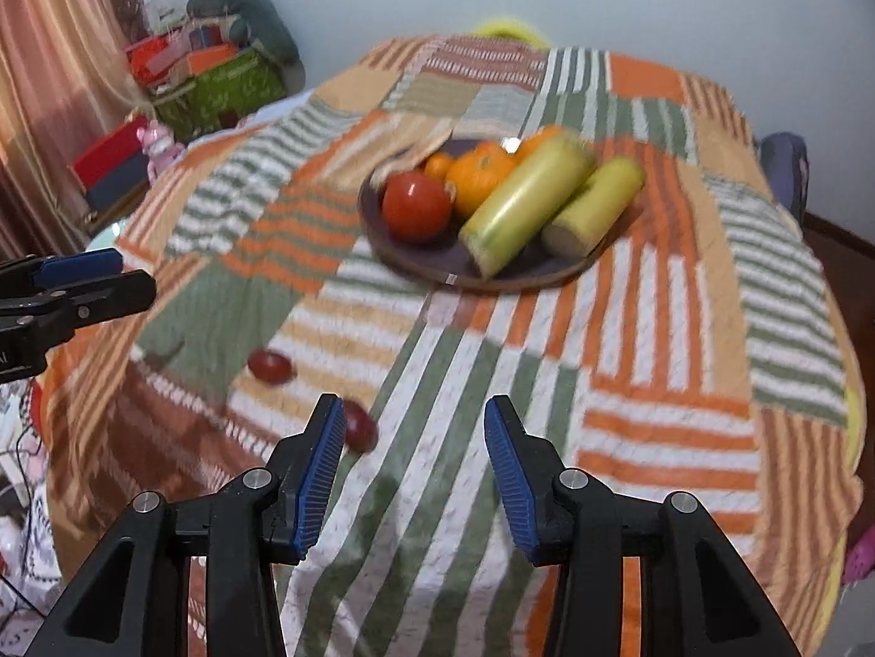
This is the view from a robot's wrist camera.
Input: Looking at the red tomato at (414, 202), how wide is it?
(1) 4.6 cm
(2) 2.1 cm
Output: (1)
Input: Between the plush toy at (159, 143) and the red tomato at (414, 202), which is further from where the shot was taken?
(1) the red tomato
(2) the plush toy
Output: (2)
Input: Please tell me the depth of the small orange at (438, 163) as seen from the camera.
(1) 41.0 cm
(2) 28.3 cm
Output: (2)
